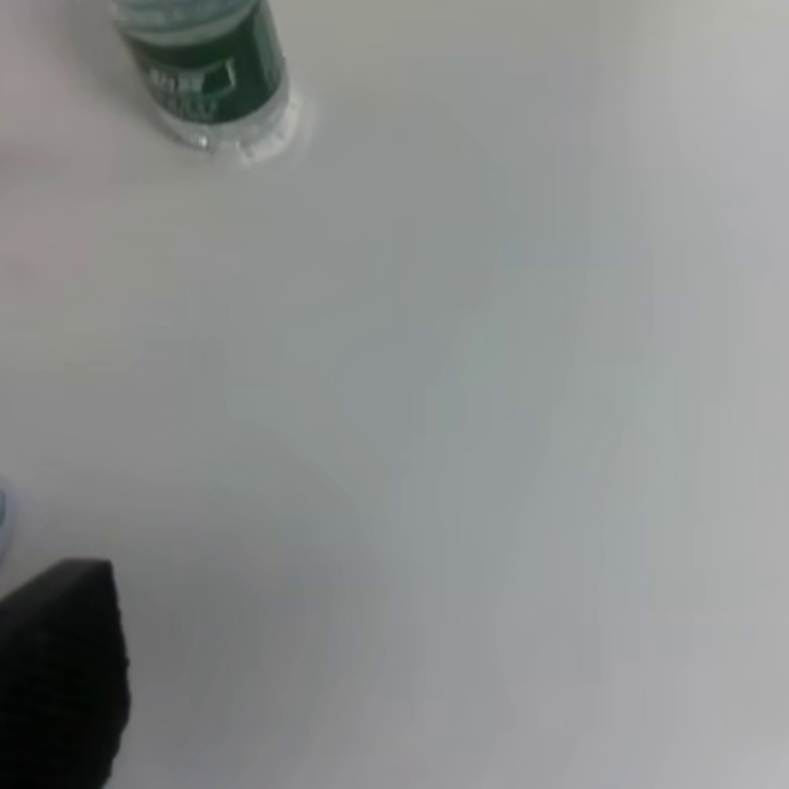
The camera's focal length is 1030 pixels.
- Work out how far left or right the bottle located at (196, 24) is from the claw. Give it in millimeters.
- Left: 117 mm.
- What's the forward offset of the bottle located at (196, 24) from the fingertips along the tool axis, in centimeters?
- 31.5 cm.
